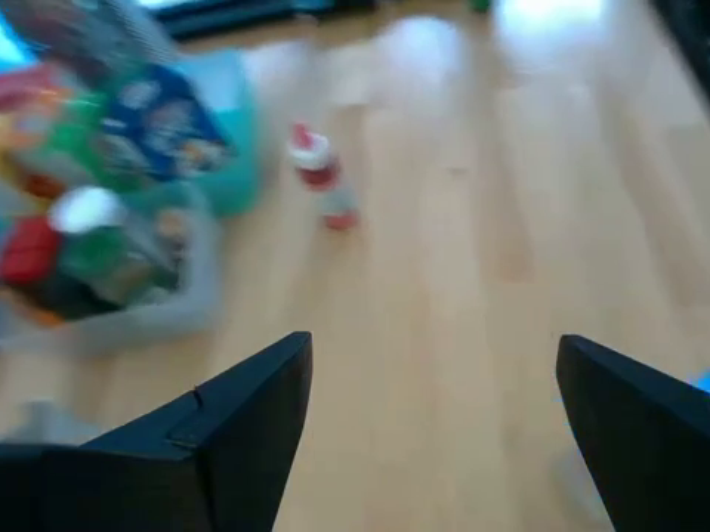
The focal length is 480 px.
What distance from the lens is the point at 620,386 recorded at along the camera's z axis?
7.7 cm

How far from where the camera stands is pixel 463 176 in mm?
455

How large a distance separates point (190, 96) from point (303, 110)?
0.484 feet

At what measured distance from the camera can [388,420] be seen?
0.357 m

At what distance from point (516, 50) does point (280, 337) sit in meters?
0.405

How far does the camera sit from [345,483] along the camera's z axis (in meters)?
0.342

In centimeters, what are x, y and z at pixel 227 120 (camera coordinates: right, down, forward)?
(-12.8, -14.7, 49.4)

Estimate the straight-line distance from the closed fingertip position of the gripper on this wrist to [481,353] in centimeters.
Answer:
27.3

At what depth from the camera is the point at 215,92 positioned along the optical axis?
51.3cm

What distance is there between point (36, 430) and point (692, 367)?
47.4cm

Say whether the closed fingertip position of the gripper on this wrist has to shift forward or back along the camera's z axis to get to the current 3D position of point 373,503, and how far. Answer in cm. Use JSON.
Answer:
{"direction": "forward", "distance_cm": 22.3}

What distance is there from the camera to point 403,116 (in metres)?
0.516

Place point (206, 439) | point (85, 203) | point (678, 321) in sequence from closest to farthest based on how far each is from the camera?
point (206, 439), point (678, 321), point (85, 203)

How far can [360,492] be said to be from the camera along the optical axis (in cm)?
33.7

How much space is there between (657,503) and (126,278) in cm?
37.9

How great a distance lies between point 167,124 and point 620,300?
0.412 m

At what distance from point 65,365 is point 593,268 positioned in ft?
1.557

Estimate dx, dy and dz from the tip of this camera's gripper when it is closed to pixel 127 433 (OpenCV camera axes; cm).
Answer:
(-4.7, 0.2, -4.5)

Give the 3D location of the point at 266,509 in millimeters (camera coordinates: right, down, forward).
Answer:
(-15, 41, 82)

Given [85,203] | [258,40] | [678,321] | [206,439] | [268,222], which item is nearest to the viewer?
[206,439]

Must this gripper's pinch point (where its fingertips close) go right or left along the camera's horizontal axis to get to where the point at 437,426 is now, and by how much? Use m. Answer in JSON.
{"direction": "right", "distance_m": 0.043}

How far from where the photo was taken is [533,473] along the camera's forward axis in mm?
314

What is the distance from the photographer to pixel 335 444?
35.8 centimetres

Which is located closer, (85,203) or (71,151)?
(85,203)

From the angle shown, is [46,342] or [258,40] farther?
[258,40]

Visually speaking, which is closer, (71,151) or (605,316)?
(605,316)

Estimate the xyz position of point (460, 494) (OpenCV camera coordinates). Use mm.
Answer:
(73, 156, 320)
